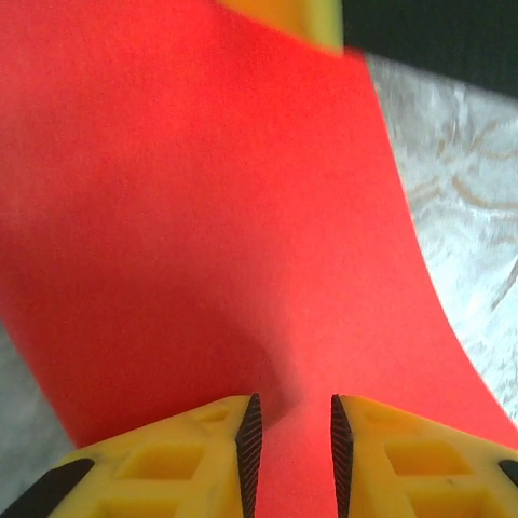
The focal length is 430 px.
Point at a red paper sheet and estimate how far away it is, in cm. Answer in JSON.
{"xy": [172, 205], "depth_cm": 7.9}
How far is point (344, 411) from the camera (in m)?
0.079
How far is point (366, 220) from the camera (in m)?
0.109
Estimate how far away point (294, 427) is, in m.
0.105
